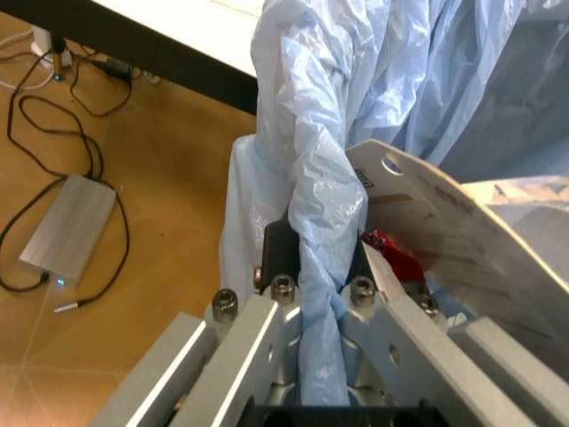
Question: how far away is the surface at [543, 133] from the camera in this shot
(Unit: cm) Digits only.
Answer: 17.5

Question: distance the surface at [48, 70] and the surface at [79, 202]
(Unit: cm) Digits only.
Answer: 48.8

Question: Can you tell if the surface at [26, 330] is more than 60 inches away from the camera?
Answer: no

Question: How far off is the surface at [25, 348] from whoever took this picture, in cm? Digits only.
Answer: 70.9

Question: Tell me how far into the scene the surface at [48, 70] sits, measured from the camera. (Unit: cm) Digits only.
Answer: 106.3

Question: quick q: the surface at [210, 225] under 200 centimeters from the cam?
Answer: yes

